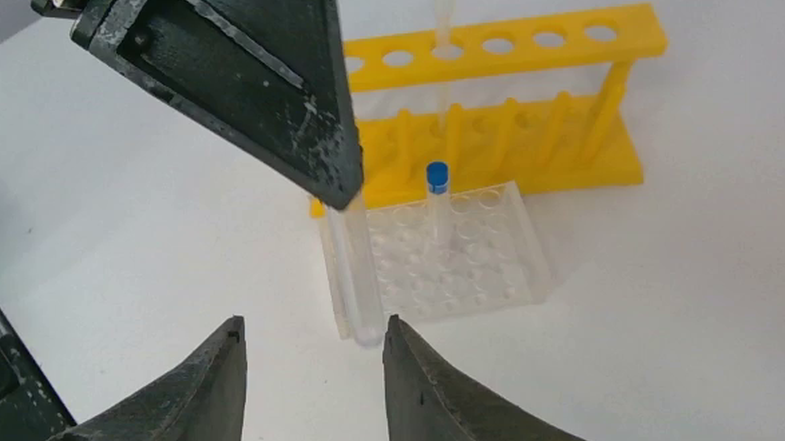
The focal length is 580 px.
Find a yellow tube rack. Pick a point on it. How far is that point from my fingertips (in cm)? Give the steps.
Where the fingertips would meet: at (315, 328), depth ≈ 14.9 cm
Yellow tube rack: at (543, 143), depth ≈ 40.2 cm
Ahead = object depth - fingertip depth = 40.2 - 14.9 = 25.3 cm
Right of the fingertips ≈ 15.7 cm
Down from the fingertips ≈ -10.1 cm
Total distance = sqrt(ahead^2 + right^2 + down^2) = sqrt(25.3^2 + 15.7^2 + (-10.1)^2) = 31.4 cm
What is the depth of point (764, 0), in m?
0.474
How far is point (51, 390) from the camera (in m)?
0.389
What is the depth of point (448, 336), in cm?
36.8
